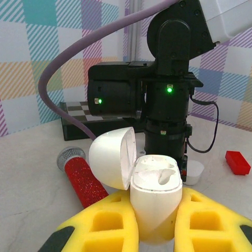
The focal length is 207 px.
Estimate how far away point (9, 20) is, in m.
0.464
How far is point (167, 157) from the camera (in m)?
0.096
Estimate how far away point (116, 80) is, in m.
0.249
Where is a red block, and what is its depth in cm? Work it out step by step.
Pixel: (237, 162)
Edge pixels: (228, 151), (245, 174)
Span in pixels = sqrt((245 - 228)^2 + (174 - 151)^2) = 29 px
Physical span: about 6.6 cm
Depth = focal length * physical span / span in pixels = 207 * 6.6 / 29 = 47.1 cm
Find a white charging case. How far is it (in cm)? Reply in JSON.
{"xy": [153, 191], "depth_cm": 7.0}
